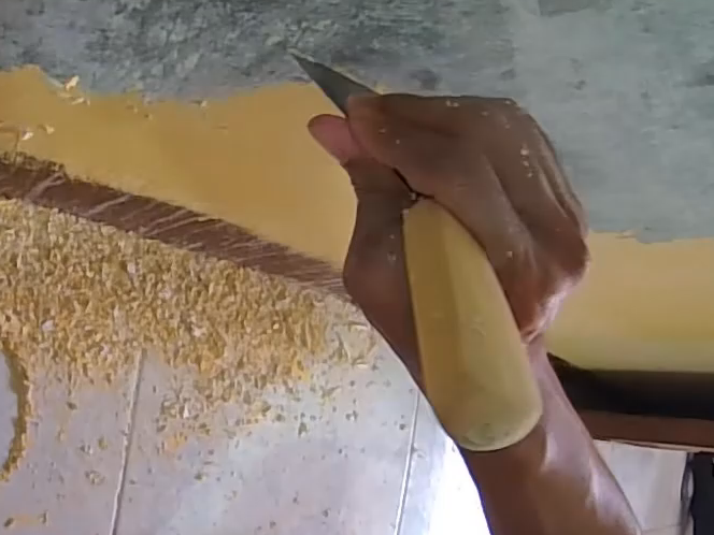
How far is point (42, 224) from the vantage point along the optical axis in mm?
470

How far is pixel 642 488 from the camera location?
1515 millimetres

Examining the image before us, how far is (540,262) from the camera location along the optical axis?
190 millimetres

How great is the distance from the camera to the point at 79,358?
1.584 feet

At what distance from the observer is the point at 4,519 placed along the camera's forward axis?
41.9 centimetres

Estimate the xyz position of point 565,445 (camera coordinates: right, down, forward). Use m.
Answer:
(0.095, 0.071, 0.273)

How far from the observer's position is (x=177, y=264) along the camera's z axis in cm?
56.3

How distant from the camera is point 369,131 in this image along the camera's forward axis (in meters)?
0.203

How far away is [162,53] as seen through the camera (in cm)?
26.2

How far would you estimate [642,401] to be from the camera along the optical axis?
0.956m
